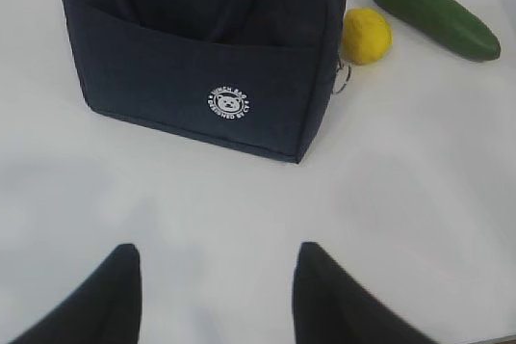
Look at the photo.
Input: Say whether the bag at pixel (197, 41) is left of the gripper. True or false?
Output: True.
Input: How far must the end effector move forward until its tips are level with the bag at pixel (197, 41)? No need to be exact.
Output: About 26 centimetres.
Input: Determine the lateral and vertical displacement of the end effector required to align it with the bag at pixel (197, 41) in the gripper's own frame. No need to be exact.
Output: Left by 1 centimetre, up by 2 centimetres.
